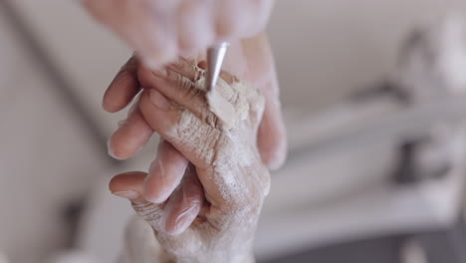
Which has the larger distance to the camera, the spot at pixel 236,9 or the spot at pixel 271,94?
Answer:
the spot at pixel 271,94
which is deeper the spot at pixel 112,18 or the spot at pixel 190,175
Answer:
the spot at pixel 190,175
I need the actual distance from the spot at pixel 112,18 to the spot at pixel 190,175, not the on-screen one.
Answer:
15.2 centimeters
Find the distance between the spot at pixel 271,94 and the metal applicator tool seen at 215,64.
Answer:
18.8 centimeters
